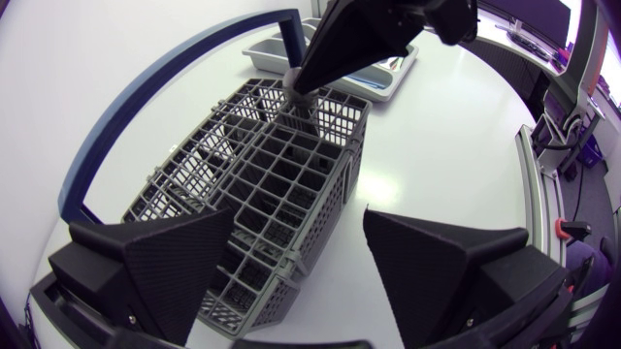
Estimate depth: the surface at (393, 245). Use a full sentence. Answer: The camera is separated from the surface at (393, 245) by 0.074 m.
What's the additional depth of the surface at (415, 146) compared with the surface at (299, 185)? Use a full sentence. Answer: Relative to the surface at (299, 185), the surface at (415, 146) is further back by 0.159 m.
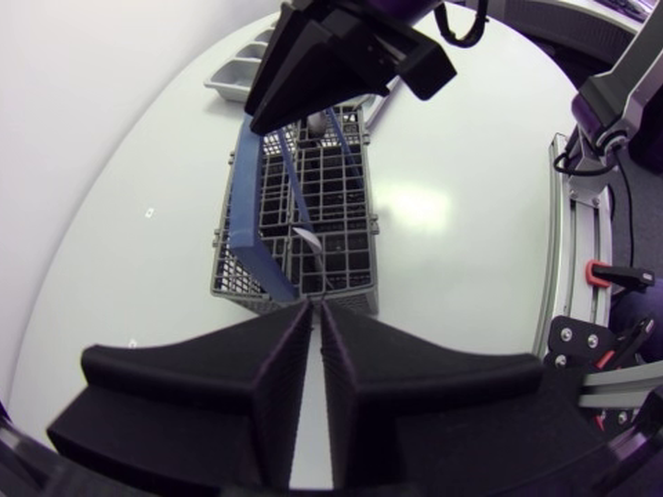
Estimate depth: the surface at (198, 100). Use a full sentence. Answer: The camera is separated from the surface at (198, 100) by 0.598 m.
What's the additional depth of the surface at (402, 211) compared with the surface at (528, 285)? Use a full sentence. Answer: Relative to the surface at (528, 285), the surface at (402, 211) is further back by 0.070 m.
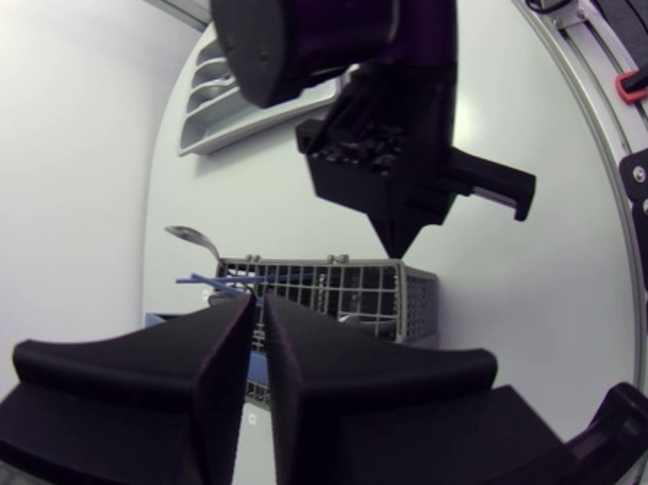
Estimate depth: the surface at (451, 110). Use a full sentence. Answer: The camera is separated from the surface at (451, 110) by 0.152 m.
